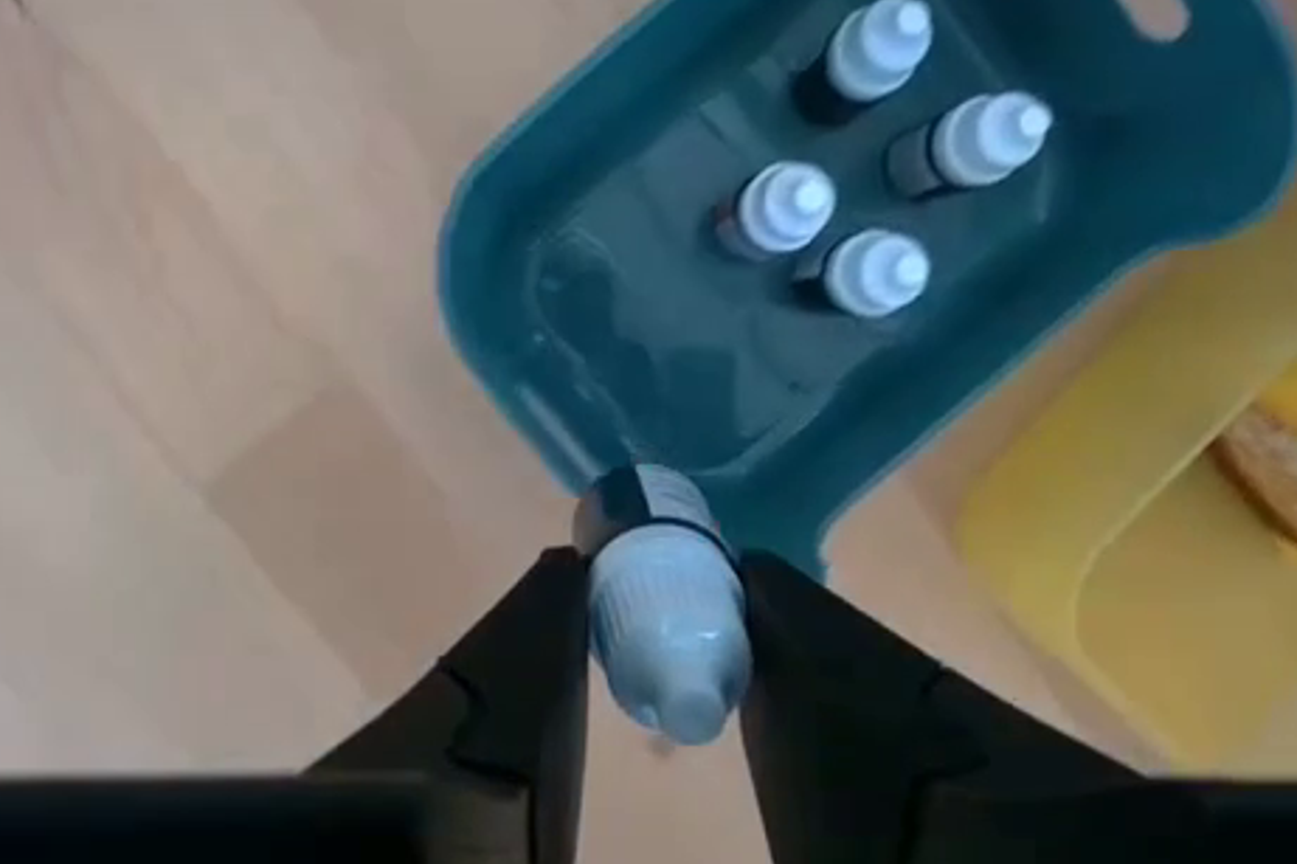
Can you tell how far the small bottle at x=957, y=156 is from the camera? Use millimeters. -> 190mm.
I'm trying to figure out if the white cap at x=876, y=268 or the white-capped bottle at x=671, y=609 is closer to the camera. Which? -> It's the white-capped bottle.
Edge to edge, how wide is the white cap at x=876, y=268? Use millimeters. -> Around 23mm, I'd say.
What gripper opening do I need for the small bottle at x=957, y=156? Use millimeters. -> The small bottle at x=957, y=156: about 17mm.
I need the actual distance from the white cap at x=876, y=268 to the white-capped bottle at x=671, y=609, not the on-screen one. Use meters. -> About 0.116m.
